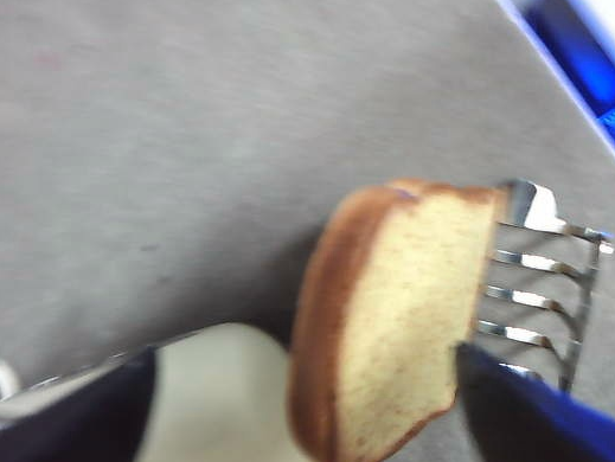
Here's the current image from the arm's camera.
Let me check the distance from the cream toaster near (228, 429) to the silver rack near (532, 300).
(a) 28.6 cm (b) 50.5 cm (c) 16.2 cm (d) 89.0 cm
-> c
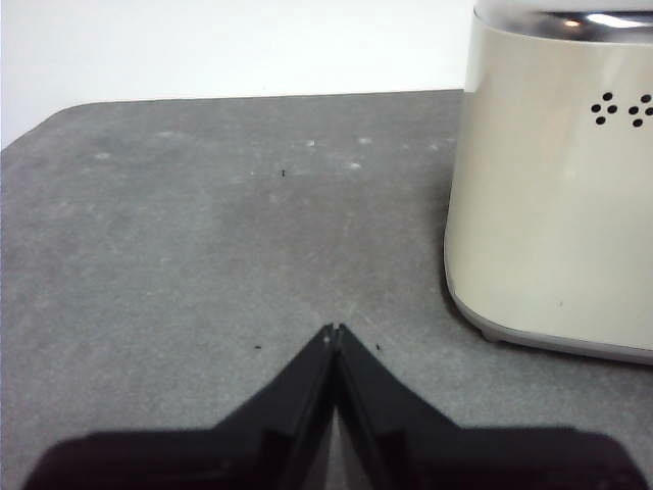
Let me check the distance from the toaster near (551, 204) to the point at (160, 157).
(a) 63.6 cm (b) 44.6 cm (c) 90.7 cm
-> b
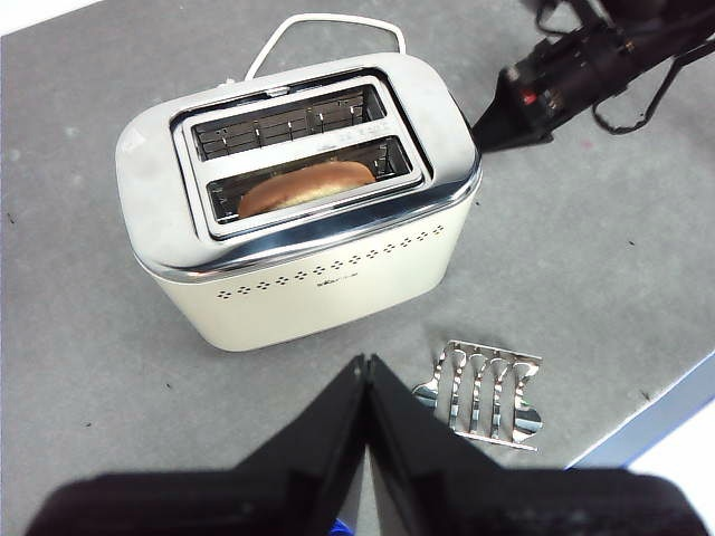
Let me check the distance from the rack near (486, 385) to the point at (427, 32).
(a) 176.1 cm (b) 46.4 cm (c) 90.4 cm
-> b
